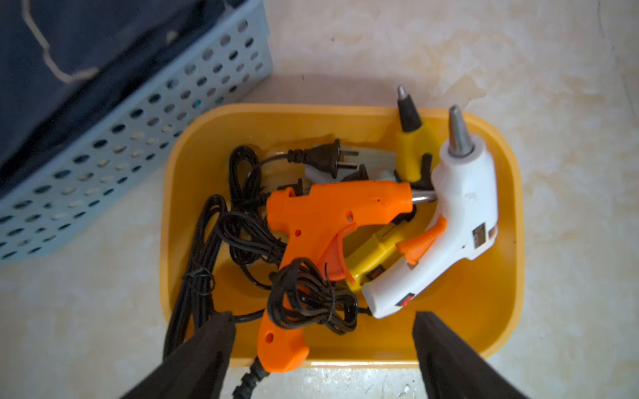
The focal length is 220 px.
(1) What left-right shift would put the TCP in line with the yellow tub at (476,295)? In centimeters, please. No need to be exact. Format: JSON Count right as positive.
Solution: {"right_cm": 12}
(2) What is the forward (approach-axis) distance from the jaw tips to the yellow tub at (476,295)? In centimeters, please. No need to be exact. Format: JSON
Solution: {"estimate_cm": 6}
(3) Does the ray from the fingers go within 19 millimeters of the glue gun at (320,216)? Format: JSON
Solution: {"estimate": true}
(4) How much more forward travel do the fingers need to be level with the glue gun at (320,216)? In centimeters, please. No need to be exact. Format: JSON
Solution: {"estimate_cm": 7}
